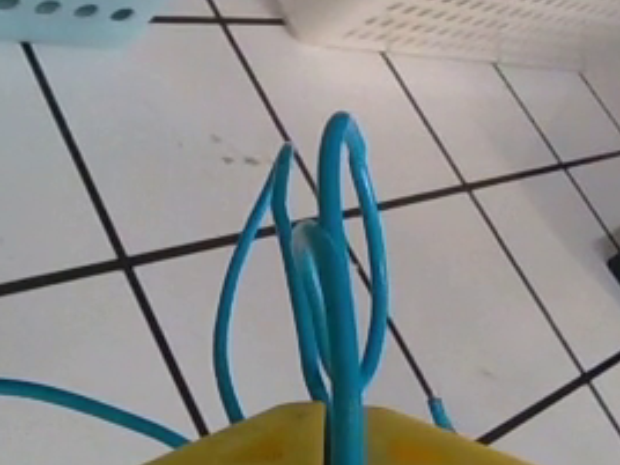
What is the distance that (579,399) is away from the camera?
15.76 inches

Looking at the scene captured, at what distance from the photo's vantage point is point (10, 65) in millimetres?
303

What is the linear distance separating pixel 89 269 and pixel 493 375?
0.174m

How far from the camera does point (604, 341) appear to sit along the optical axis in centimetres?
43.9

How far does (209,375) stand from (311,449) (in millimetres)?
209

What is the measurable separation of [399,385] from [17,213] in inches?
5.81

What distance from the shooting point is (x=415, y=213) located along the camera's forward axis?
0.400 m

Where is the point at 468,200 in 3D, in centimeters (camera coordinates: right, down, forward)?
(7.4, -1.6, 43.1)

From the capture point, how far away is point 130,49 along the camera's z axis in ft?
1.129

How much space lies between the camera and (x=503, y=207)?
17.58 inches

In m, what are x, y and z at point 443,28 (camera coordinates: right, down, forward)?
(0.064, -0.097, 0.429)

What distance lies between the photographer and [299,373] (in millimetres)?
311

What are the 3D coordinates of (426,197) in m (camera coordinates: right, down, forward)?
(0.053, -0.016, 0.413)

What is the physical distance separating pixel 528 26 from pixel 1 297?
30.5 cm

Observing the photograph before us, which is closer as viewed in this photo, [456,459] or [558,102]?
[456,459]

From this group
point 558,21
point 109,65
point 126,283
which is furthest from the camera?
point 558,21

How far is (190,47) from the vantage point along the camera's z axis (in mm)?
366

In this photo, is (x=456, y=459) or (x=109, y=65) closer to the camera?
(x=456, y=459)

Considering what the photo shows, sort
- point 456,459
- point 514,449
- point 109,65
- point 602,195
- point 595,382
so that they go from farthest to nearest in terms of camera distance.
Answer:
point 602,195
point 595,382
point 514,449
point 109,65
point 456,459

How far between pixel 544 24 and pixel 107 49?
0.779 ft

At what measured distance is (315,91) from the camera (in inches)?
15.83

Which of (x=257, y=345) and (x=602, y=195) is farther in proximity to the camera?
(x=602, y=195)

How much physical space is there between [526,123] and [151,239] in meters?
0.278
